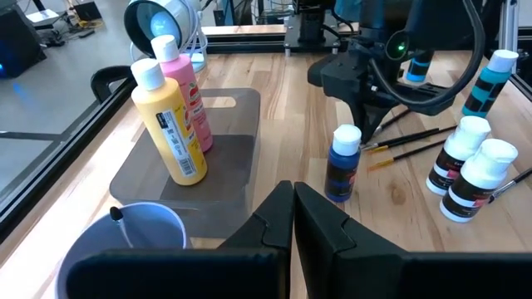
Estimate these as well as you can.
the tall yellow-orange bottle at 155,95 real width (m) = 0.044
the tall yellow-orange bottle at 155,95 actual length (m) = 0.162
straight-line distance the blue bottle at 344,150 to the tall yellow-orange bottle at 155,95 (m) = 0.199
